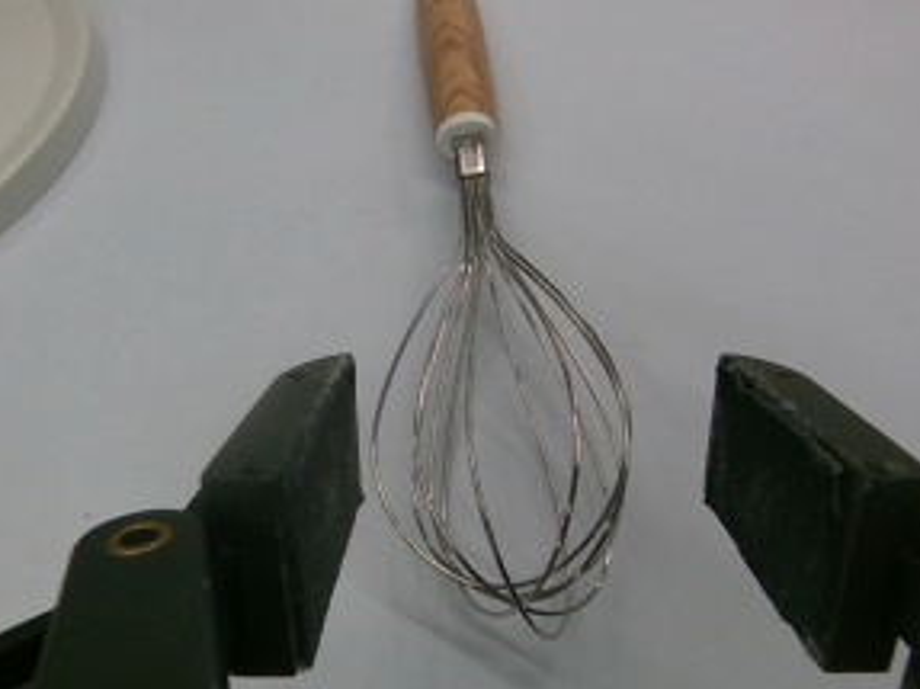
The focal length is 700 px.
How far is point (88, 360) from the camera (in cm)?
19.6
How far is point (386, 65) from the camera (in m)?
0.26
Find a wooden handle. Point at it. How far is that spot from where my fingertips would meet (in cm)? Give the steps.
Where the fingertips would meet: at (550, 424), depth ≈ 11.2 cm
Wooden handle: at (456, 100), depth ≈ 21.9 cm
Forward = object depth - fingertip depth = 21.9 - 11.2 = 10.7 cm
Right of the fingertips ≈ -2.1 cm
Down from the fingertips ≈ -9.6 cm
Straight-line distance = √(forward² + right² + down²) = √(10.7² + (-2.1)² + (-9.6)²) = 14.5 cm
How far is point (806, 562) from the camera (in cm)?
8.1
